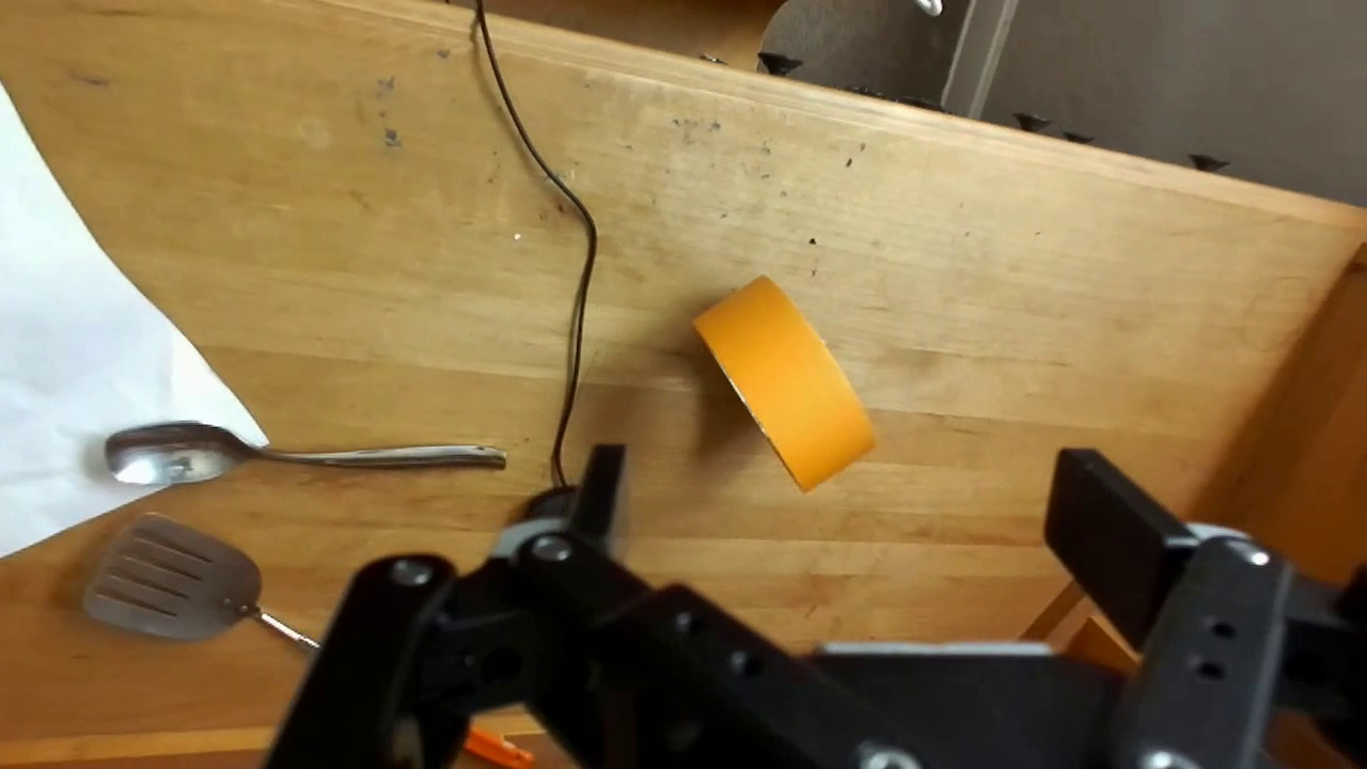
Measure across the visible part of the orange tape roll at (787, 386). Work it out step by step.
True span ≈ 11.5 cm
Opposite edges: (731, 293), (845, 467)
Span in the image = √((845 − 731)² + (467 − 293)²) = 208 px
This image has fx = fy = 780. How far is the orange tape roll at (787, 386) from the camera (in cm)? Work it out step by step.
Distance from the camera = focal length × true span / span in the image = 780 × 11.5 / 208 = 43.1 cm
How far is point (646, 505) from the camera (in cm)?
53.4
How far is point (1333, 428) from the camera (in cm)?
60.4
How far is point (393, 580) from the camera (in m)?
0.10
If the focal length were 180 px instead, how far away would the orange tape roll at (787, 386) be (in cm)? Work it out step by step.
Distance from the camera = focal length × true span / span in the image = 180 × 11.5 / 208 = 10.0 cm
